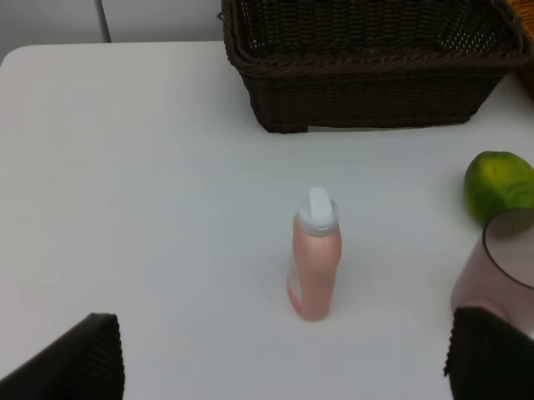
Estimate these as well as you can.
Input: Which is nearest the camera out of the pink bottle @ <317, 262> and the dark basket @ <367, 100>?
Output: the pink bottle
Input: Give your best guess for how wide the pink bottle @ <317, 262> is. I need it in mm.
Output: 33 mm
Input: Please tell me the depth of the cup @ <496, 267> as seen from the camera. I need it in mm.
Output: 329 mm
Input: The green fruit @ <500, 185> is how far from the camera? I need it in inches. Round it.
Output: 17 in
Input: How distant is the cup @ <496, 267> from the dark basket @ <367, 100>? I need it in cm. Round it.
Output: 23 cm
